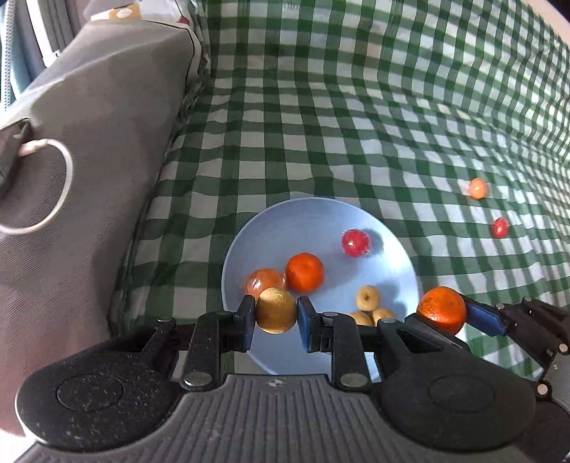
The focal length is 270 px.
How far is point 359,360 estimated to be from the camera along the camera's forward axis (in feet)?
0.223

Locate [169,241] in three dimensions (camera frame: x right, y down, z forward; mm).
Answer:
(-116, 5, 268)

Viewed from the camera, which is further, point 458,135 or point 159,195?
point 458,135

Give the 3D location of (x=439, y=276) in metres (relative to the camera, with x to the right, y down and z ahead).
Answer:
(0.203, 0.050, 0.284)

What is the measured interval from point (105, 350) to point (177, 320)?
177mm

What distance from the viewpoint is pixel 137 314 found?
223mm

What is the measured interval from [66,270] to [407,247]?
347 millimetres

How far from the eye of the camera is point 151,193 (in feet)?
0.964

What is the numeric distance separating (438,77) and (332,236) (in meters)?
0.514

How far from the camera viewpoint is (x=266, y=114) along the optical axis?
0.395m

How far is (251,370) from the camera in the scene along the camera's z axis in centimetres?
21.6

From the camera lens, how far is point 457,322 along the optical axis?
13.6cm

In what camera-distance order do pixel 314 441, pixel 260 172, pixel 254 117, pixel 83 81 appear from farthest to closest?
1. pixel 254 117
2. pixel 260 172
3. pixel 83 81
4. pixel 314 441

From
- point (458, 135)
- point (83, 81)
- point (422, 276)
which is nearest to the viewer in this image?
point (83, 81)

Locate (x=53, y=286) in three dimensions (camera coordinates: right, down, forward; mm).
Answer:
(-148, 33, 126)

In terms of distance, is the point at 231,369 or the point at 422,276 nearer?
the point at 231,369

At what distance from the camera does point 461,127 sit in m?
0.454

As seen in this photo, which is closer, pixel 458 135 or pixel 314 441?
pixel 314 441

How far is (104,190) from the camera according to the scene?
18.7cm

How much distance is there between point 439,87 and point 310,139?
40.7 cm

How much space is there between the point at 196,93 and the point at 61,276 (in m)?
0.387

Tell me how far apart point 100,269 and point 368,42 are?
0.591m

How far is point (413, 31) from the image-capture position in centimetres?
38.0
